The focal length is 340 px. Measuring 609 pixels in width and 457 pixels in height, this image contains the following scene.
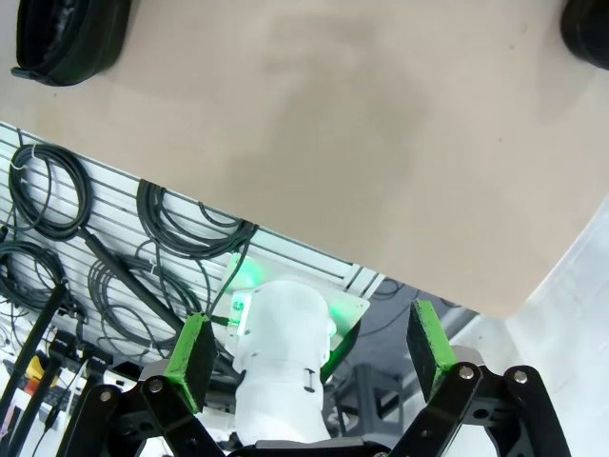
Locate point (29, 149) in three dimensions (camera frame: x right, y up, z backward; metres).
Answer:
(-0.436, 0.142, -0.409)

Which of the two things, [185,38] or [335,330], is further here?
[335,330]

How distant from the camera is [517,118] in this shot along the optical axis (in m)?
0.265

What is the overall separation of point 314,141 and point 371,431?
163.8cm

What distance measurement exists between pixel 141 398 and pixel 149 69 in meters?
0.267

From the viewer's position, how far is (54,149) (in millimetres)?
421

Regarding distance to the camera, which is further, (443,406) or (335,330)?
(335,330)

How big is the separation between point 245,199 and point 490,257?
0.271m

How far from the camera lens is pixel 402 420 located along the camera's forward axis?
171.8cm

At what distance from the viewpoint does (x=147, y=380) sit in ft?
0.314

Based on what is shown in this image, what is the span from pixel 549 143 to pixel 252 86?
288mm

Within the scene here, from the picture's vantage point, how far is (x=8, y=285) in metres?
0.546

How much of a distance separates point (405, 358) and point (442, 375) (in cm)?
192.6

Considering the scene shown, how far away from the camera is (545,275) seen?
0.360m

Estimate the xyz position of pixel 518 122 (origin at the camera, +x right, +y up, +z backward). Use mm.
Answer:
(198, 109, -266)

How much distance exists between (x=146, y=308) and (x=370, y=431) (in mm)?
1386

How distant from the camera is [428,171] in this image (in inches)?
11.78

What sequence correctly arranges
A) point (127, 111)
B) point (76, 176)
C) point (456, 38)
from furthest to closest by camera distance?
point (76, 176) > point (127, 111) > point (456, 38)

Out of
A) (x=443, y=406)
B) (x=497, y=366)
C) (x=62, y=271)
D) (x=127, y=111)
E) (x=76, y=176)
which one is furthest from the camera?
(x=497, y=366)

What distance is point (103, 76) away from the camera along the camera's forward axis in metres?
0.252

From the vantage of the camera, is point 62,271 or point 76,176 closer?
point 76,176

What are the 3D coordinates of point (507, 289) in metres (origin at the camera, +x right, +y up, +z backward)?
(0.250, -0.062, -0.374)

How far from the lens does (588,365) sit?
0.893m
